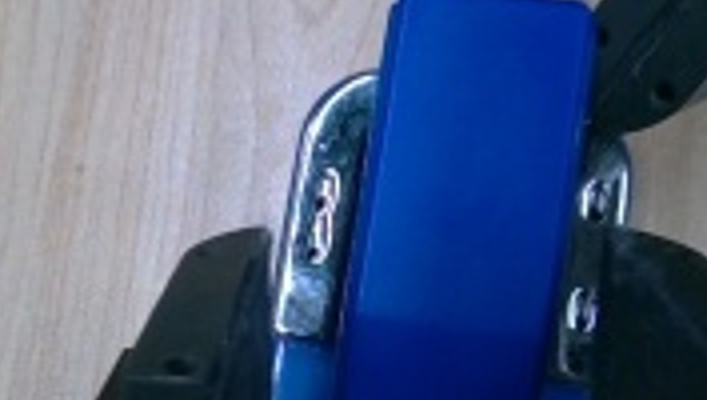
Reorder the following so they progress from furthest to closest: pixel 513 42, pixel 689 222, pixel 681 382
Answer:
1. pixel 689 222
2. pixel 513 42
3. pixel 681 382

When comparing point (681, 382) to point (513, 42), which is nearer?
point (681, 382)

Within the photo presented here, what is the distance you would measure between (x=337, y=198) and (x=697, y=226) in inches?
2.73

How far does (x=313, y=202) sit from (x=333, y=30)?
0.050 meters

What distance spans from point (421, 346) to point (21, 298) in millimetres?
93

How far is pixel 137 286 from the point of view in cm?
15.7

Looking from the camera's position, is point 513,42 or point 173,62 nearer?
point 513,42

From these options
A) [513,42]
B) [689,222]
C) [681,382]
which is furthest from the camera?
[689,222]

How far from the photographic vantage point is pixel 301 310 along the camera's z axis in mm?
119

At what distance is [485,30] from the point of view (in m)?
0.101

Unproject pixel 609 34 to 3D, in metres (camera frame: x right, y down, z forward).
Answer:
(0.033, -0.021, 0.115)

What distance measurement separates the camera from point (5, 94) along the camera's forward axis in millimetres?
167

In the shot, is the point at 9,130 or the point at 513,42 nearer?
the point at 513,42

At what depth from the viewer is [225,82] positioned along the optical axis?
164mm

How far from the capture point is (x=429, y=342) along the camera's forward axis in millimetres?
96

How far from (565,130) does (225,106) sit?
0.266 feet

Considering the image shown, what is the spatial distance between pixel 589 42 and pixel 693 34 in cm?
1.8

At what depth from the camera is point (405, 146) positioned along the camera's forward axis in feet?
0.315

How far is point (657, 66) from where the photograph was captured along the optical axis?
0.367 ft

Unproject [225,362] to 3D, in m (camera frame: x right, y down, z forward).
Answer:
(-0.012, 0.015, 0.078)

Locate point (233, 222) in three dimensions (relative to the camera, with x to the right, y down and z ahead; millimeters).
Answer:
(-22, 4, 159)

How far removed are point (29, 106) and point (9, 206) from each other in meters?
0.020

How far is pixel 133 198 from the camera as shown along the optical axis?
0.161m
